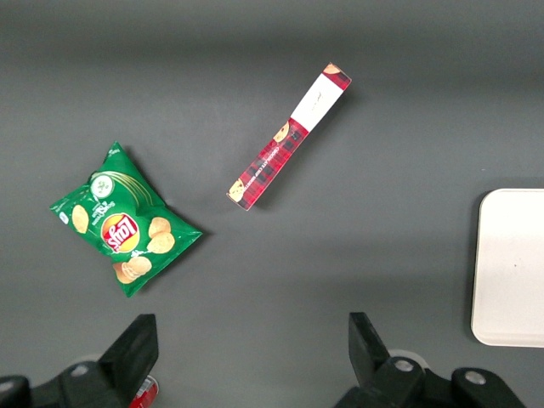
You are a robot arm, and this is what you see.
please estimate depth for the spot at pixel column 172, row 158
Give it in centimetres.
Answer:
I'd estimate 53.8 centimetres.
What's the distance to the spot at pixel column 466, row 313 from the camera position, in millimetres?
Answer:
I'd estimate 537 millimetres.
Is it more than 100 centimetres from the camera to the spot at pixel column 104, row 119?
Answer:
No
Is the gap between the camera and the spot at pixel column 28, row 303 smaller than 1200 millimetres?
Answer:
Yes
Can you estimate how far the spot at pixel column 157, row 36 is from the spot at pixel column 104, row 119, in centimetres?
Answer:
Roughly 15.7 centimetres.
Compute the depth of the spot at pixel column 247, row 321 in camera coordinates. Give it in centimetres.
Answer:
Estimated at 56.1 centimetres.
